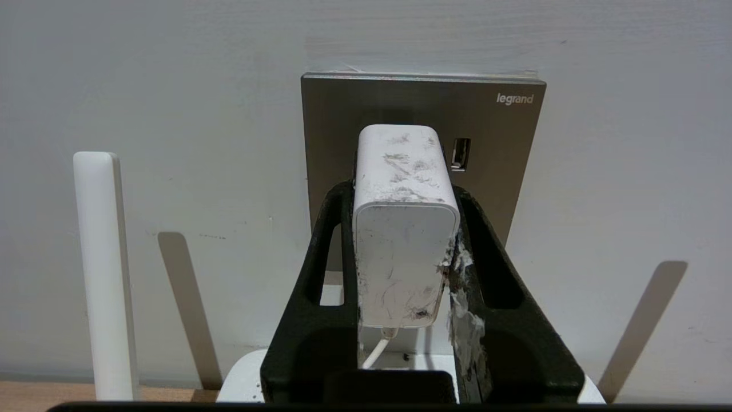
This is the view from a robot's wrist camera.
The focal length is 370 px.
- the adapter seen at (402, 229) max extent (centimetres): 6.8
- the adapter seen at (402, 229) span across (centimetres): 2.8
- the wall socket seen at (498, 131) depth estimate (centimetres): 14.7
